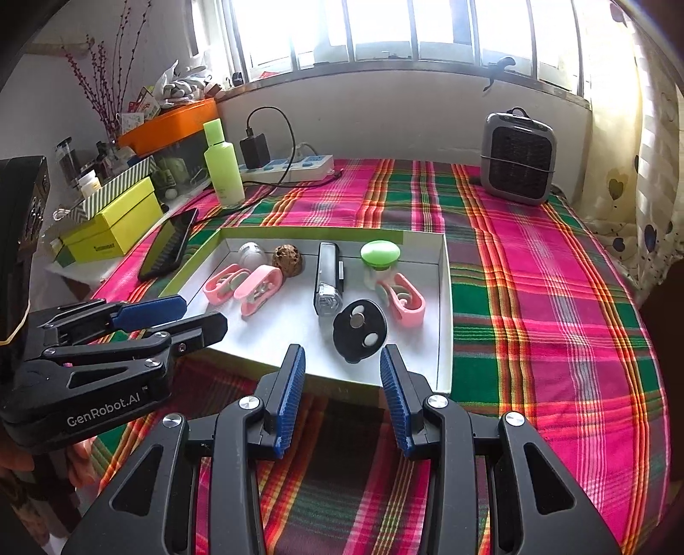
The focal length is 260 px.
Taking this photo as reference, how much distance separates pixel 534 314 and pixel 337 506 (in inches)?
8.29

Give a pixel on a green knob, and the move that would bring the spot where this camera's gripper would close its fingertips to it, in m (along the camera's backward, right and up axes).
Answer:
[380,253], offset (-0.082, 0.032, 0.063)

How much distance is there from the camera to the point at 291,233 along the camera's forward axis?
0.845 feet

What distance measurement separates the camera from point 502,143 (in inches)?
10.90

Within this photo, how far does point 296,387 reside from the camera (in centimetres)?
9.7

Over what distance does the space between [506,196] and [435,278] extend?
0.233 m

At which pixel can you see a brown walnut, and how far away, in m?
(288, 255), 0.234 m

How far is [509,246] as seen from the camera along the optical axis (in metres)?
0.249

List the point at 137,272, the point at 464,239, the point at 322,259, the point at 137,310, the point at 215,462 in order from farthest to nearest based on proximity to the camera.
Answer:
the point at 137,272 → the point at 464,239 → the point at 322,259 → the point at 137,310 → the point at 215,462

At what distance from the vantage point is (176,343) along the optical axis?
0.109 meters

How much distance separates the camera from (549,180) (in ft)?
0.887

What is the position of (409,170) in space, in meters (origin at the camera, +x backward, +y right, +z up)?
(-0.433, 0.127, 0.211)

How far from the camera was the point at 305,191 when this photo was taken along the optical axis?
0.396 meters

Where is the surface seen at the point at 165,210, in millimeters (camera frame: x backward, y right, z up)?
(-472, -385, 170)

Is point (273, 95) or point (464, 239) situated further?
point (273, 95)

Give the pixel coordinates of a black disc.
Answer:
(359, 328)

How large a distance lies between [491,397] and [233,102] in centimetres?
78.1

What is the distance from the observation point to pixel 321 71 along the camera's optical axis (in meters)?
0.448

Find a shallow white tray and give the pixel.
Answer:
[442, 308]

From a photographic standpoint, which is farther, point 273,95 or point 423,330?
point 273,95
